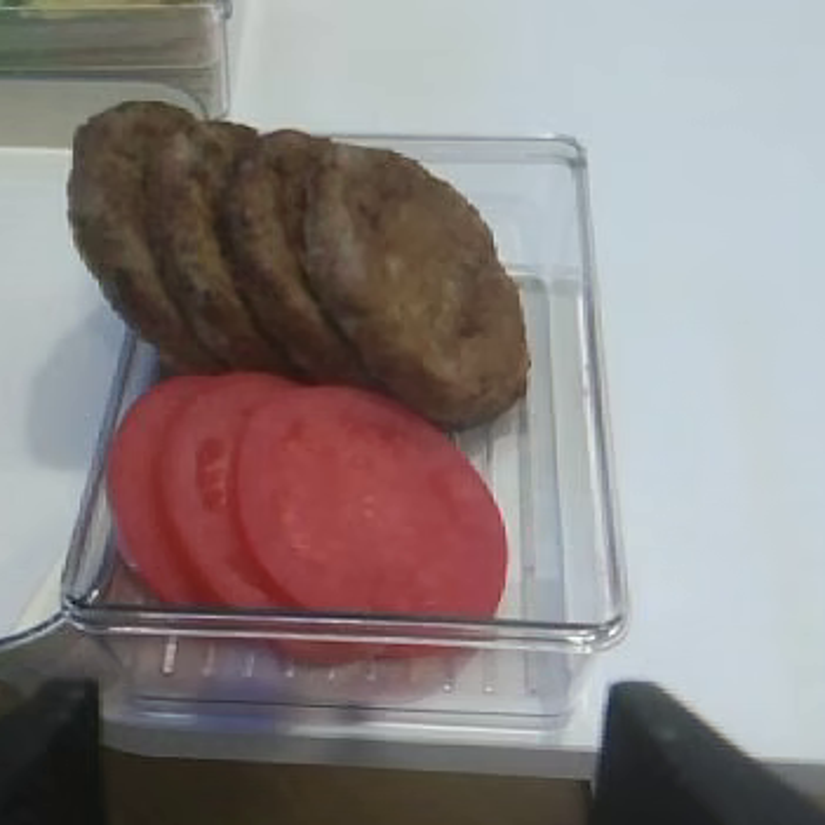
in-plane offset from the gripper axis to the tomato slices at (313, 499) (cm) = left: 1; down: 3
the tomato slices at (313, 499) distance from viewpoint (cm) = 30
